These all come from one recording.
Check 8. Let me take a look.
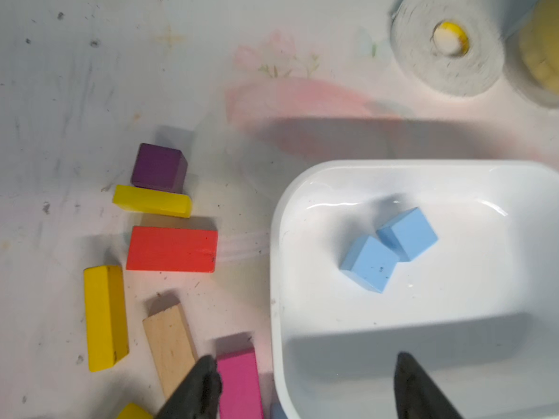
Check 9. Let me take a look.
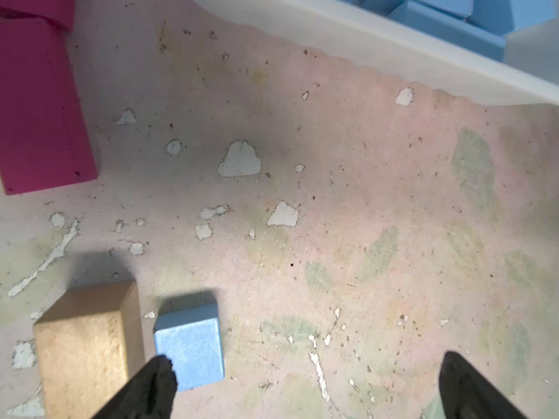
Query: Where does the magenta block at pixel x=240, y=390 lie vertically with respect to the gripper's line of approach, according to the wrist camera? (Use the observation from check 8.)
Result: down by 5.6 in
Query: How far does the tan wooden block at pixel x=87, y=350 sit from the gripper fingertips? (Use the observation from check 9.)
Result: roughly 3.5 in
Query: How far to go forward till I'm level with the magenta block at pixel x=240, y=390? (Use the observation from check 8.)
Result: roughly 3.0 in
